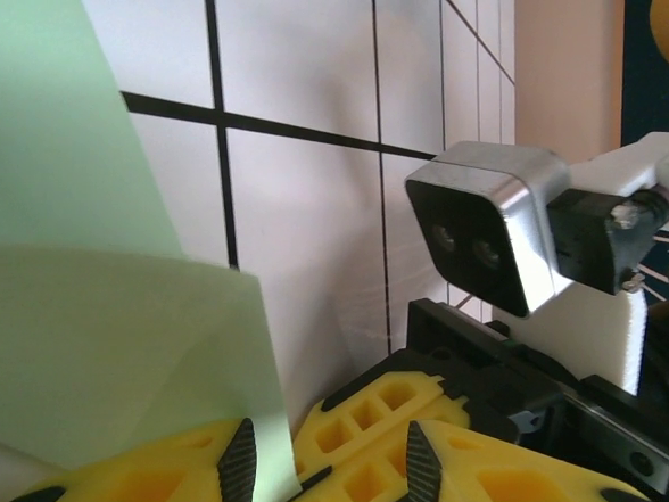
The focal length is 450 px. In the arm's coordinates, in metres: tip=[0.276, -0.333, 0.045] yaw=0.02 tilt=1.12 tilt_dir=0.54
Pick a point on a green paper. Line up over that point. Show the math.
Green paper: at (57, 173)
Where the gripper would land: (223, 417)
Gap right in the image ≈ -0.036 m
Gap up in the image ≈ 0.053 m
Image right, in the arm's axes = (cos(yaw), sin(yaw)) = (cos(0.02), sin(0.02)) = (1.000, 0.020)
Image up, in the arm's axes = (-sin(yaw), cos(yaw)) = (-0.020, 1.000)
Move = gap right * image right + gap up * image up = -0.036 * (1.000, 0.020) + 0.053 * (-0.020, 1.000) = (-0.037, 0.052) m
Target = tip + move = (0.276, -0.333) + (-0.037, 0.052) = (0.239, -0.281) m
Length of the move = sqrt((-0.037)^2 + 0.052^2) = 0.064 m
Lined up to begin with (within 0.02 m)? 0.064 >= 0.02, so no
